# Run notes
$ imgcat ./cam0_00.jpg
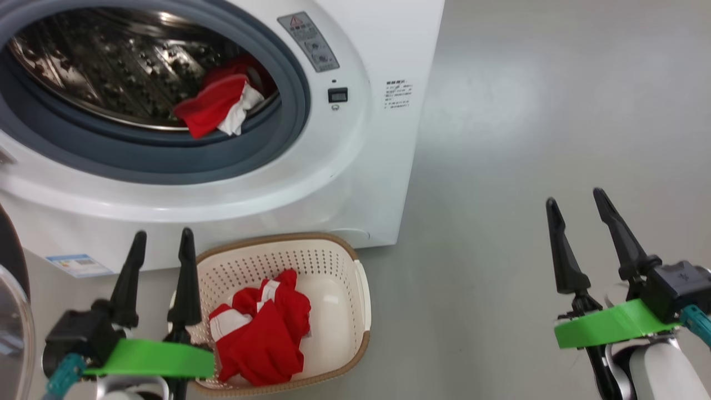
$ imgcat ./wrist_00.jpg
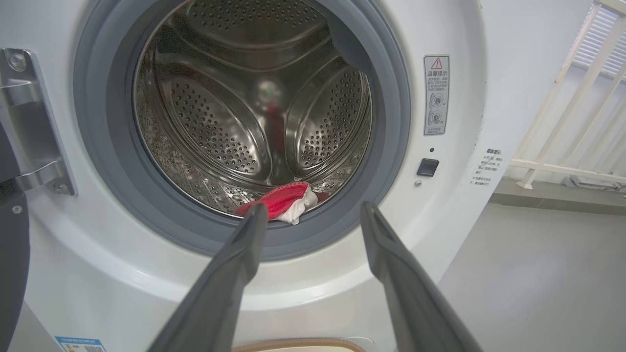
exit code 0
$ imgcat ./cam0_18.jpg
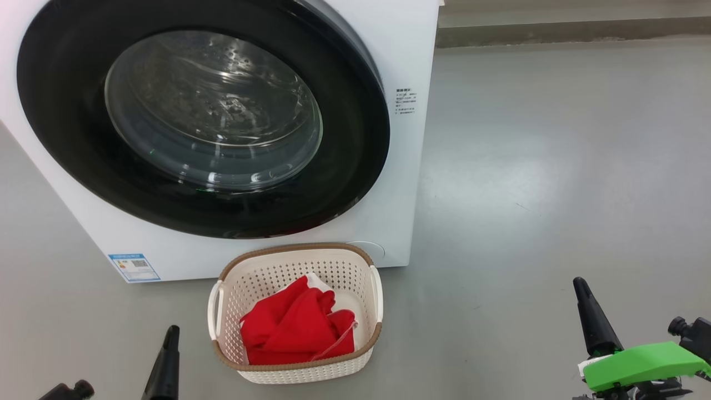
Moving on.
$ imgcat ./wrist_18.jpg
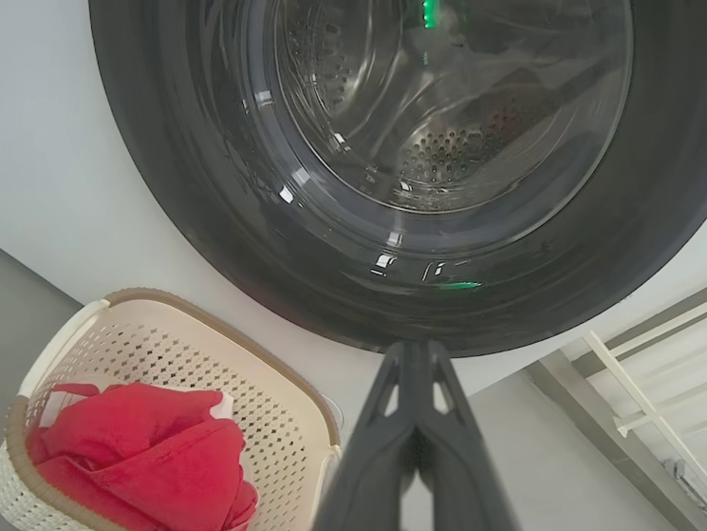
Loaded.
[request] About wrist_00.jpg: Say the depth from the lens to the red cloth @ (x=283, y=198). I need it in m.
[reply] 0.400
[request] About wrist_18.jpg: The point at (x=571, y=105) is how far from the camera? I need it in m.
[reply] 0.377
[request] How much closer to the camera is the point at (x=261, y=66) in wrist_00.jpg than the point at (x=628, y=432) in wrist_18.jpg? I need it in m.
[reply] 1.243
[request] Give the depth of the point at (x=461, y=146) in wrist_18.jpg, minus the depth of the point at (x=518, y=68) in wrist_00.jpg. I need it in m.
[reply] 0.208
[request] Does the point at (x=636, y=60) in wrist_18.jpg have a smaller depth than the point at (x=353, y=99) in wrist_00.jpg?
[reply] yes
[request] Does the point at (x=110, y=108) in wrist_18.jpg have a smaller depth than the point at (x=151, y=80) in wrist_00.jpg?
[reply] yes
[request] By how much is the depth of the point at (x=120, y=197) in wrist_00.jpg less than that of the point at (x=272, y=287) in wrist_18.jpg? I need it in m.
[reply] 0.206
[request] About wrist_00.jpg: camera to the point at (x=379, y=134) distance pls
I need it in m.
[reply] 0.280
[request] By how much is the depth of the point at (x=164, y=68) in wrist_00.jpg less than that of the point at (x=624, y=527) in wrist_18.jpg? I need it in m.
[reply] 0.896
